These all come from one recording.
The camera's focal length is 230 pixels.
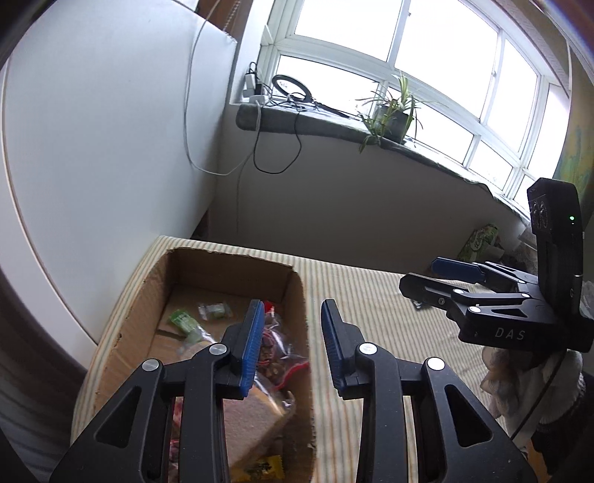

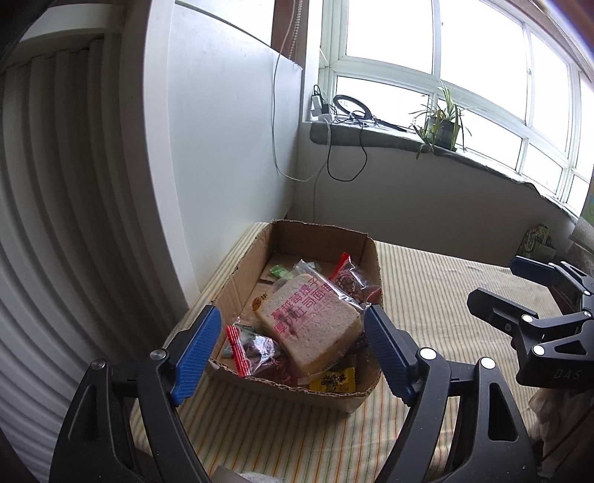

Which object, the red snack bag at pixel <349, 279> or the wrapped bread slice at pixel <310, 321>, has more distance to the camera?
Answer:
The red snack bag
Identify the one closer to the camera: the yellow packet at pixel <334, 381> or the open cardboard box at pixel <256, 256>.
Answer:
The yellow packet
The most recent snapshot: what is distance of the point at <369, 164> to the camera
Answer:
73.1 centimetres
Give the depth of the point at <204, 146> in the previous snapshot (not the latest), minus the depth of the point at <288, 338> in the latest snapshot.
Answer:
28.9 centimetres
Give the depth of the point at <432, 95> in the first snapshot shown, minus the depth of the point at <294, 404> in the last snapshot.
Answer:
89.2 centimetres
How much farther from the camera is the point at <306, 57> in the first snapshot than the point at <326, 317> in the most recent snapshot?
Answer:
79.5 centimetres
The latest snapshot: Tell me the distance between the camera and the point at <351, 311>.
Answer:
21.2 centimetres
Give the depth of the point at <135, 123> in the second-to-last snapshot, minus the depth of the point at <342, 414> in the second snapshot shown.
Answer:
2.9 centimetres
